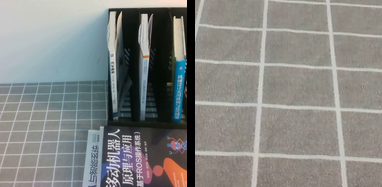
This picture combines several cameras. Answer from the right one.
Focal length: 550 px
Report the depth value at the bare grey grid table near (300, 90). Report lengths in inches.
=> 14.3 in
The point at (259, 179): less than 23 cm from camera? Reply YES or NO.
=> NO
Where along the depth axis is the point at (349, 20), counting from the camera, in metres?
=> 0.429 m
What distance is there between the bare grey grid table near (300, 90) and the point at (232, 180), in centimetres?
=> 8.5 cm
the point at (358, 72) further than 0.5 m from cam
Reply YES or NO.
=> NO
